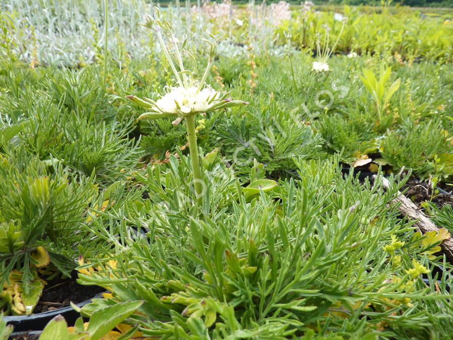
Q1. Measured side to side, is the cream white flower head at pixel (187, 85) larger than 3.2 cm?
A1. yes

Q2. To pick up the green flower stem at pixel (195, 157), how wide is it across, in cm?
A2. 0.4 cm

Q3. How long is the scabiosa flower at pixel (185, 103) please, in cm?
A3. 5.7 cm

